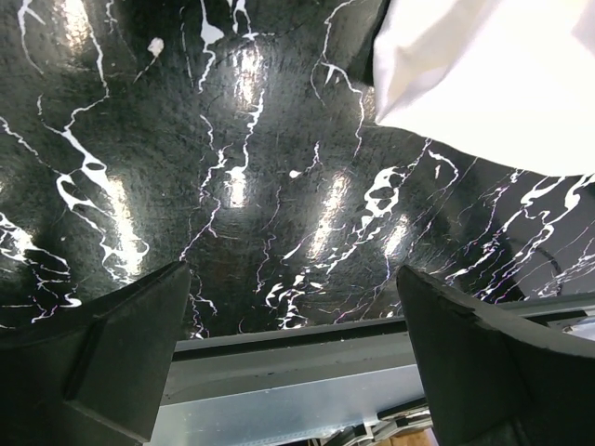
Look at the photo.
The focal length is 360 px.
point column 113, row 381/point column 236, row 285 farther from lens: point column 236, row 285
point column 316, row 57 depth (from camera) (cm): 15.1
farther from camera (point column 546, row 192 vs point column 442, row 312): point column 546, row 192
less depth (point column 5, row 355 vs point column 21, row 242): point column 5, row 355
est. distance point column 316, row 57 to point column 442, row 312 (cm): 11.2
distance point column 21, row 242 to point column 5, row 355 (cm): 17.1
